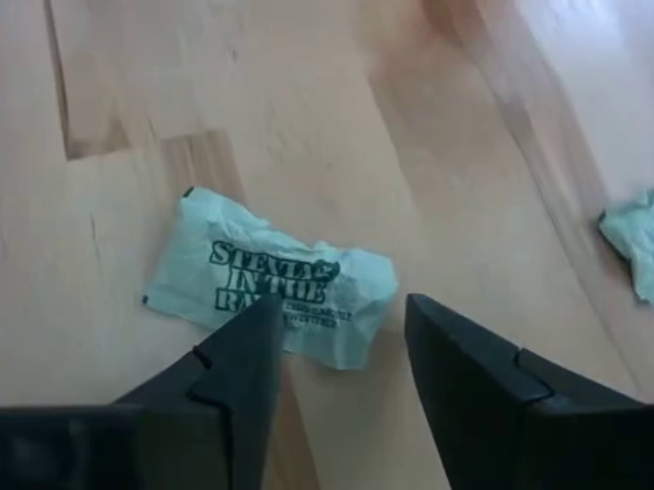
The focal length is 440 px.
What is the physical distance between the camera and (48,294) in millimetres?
105

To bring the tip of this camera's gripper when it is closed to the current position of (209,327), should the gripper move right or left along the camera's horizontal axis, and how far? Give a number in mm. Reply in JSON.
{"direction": "left", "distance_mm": 35}

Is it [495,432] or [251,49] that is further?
[251,49]

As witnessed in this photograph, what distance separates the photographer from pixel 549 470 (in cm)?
5.4

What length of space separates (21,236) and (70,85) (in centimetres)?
4.4

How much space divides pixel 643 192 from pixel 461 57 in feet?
0.217

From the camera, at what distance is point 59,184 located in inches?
4.41

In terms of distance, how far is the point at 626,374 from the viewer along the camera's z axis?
11.6 cm

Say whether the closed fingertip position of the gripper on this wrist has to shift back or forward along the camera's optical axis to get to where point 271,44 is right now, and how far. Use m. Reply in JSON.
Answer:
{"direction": "forward", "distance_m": 0.020}

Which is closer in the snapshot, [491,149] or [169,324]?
[169,324]

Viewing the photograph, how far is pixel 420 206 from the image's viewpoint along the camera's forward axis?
0.400 ft

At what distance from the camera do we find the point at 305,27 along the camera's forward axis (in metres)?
0.133

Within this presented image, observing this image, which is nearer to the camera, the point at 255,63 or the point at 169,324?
the point at 169,324

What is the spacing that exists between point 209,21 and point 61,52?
1.68 inches

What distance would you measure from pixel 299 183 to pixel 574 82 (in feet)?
0.302

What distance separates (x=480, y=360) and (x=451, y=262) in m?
0.050

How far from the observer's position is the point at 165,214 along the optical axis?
0.113 metres

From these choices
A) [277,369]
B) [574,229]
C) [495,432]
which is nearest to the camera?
[495,432]

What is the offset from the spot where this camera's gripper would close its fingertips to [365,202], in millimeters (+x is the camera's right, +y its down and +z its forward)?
(4, -29, 11)

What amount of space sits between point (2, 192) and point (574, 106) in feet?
0.534

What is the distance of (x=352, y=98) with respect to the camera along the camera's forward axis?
0.128 metres

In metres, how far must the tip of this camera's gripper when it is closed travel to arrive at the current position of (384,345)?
0.011

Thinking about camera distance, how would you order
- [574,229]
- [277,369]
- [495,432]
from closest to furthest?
[495,432] < [277,369] < [574,229]

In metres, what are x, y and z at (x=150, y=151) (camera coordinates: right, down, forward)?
(-0.047, -0.025, 0.117)

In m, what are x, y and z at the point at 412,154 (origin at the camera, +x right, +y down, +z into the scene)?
(0.024, -0.025, 0.126)

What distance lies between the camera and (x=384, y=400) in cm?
10.8

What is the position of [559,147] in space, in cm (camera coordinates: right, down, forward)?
(6.8, -2.8, 13.2)
